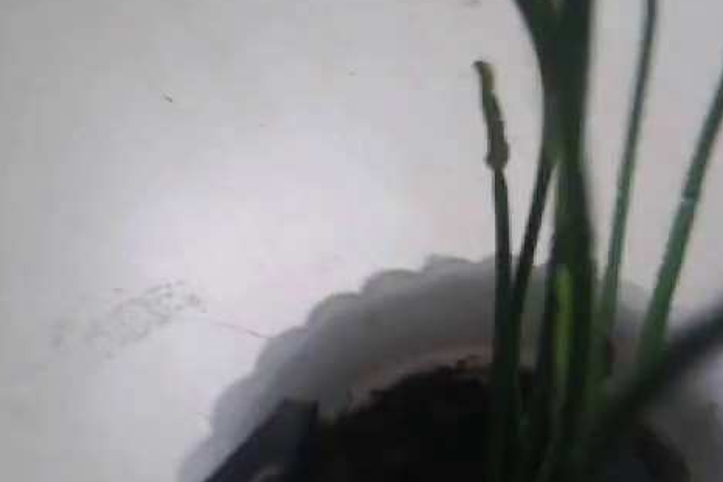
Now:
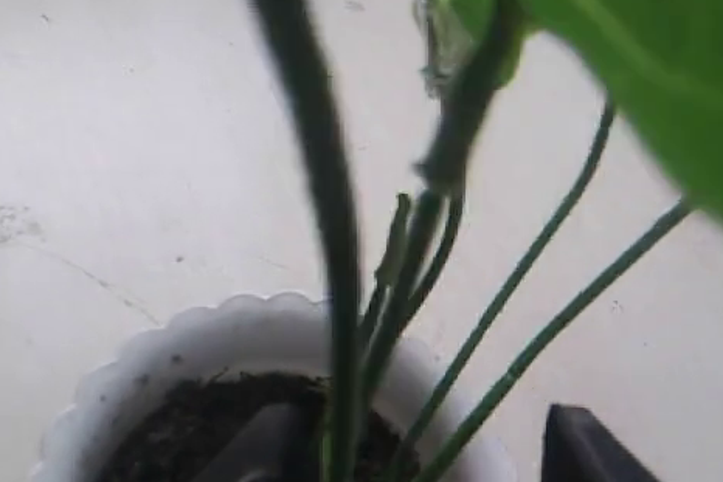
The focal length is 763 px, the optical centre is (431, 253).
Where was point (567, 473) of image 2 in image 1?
on the gripper
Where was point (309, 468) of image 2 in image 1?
on the gripper
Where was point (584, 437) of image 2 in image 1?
on the gripper
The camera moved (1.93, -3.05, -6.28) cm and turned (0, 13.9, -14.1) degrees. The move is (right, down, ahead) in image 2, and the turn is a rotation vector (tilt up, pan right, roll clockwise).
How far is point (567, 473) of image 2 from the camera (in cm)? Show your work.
Same point in image 1: it moves with the camera, so can't triangulate
Depth by eye ≈ 9.9 cm
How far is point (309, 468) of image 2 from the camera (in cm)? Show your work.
Same point in image 1: it moves with the camera, so can't triangulate
Depth by eye ≈ 11.2 cm
